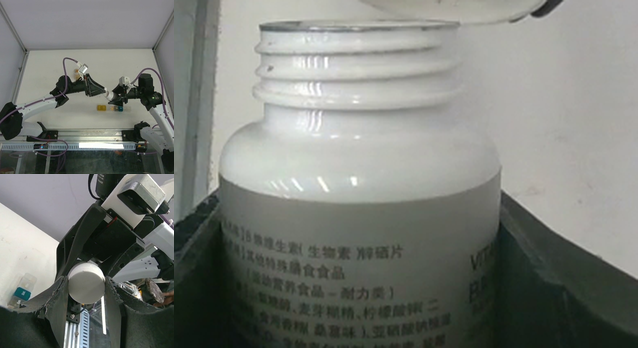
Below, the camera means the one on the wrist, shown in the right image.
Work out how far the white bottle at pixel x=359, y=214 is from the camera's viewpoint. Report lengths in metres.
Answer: 0.097 m
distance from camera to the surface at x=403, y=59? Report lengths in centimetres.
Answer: 9.9 cm
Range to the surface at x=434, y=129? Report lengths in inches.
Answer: 4.1 in
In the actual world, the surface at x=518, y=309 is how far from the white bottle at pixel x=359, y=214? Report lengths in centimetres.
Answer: 3.1 cm
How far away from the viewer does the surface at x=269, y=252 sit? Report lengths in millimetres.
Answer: 102 mm
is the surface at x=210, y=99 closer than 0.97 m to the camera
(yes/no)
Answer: Yes
